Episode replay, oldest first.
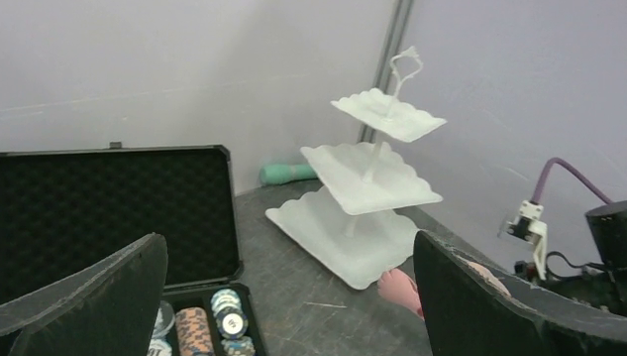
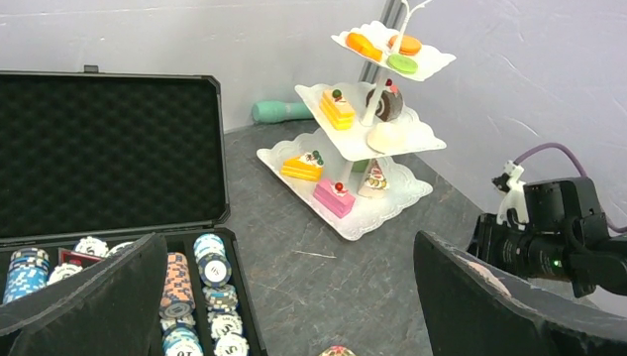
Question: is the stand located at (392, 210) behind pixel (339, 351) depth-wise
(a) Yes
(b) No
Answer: a

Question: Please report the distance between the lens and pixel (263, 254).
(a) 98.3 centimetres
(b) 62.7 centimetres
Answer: b

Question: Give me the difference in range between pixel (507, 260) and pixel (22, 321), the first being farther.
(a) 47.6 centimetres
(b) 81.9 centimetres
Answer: a

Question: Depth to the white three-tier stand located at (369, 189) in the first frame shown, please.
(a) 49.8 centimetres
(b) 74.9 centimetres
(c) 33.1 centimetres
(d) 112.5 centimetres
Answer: b

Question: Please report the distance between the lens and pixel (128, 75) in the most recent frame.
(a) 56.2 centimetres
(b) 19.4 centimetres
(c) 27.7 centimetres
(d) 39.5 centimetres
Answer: a

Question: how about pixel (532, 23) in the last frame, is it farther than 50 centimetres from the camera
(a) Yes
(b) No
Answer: a

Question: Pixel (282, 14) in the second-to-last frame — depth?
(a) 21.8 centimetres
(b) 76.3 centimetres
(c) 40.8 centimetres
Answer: b

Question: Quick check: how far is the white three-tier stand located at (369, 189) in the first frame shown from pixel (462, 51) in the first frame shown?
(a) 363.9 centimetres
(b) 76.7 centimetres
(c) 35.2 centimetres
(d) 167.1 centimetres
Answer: c

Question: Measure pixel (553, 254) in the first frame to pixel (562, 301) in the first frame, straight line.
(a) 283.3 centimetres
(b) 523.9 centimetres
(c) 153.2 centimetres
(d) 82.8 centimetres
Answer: d

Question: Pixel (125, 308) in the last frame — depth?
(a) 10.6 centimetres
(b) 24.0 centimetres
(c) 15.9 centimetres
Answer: a

